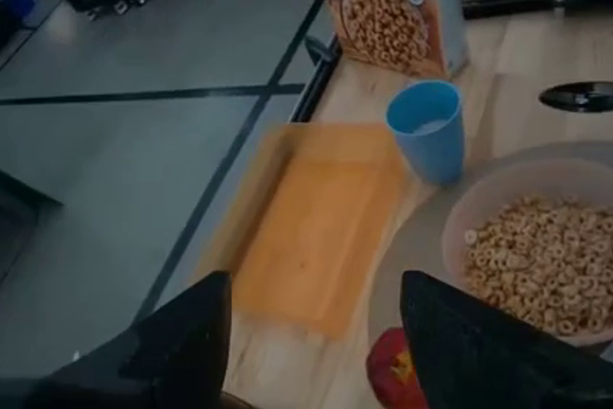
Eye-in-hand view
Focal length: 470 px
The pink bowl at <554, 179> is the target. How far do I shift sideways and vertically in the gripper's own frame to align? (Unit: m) You'd move 0.25 m right and 0.06 m down.
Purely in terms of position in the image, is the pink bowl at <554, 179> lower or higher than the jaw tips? The pink bowl at <554, 179> is higher in the image.
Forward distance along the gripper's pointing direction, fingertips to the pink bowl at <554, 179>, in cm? 32 cm along the approach axis.
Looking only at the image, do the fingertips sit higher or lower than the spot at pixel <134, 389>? In the image, the fingertips appear higher than the spot at pixel <134, 389>.
